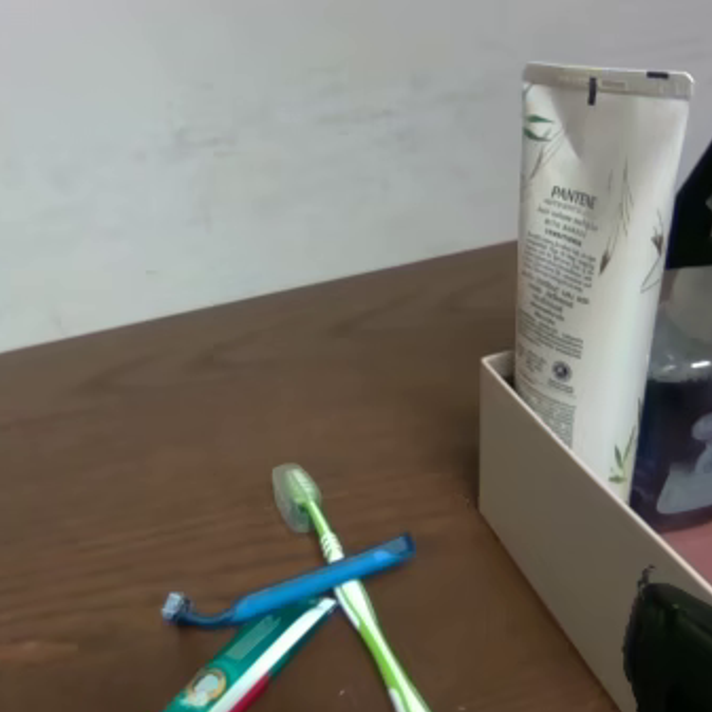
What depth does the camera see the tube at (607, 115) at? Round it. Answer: That's 22 cm.
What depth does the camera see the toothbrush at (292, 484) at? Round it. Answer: That's 37 cm.
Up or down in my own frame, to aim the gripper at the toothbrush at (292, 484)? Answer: The gripper should go down.
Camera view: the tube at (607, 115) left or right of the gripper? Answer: My answer: right.
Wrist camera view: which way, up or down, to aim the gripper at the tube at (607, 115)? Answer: It's up.
